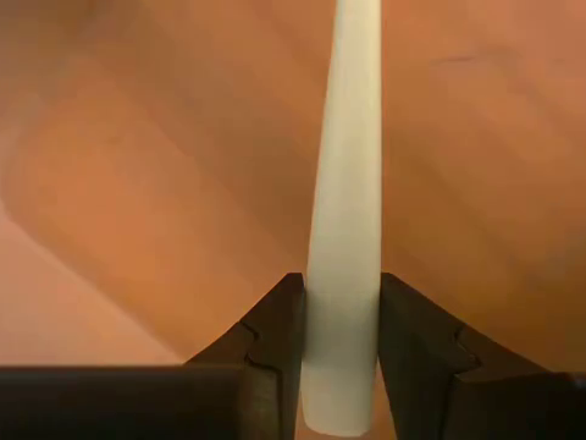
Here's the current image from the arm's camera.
[request] How far is the orange tub at pixel (104, 183) from me, looking through this camera in cm?
[reply] ~14.1 centimeters
[request] is point (414, 22) nearer to camera compared to the table knife at pixel (344, 245)
[reply] no
[request] depth of point (184, 196)
Report lengths in cm.
[reply] ~13.8 centimeters
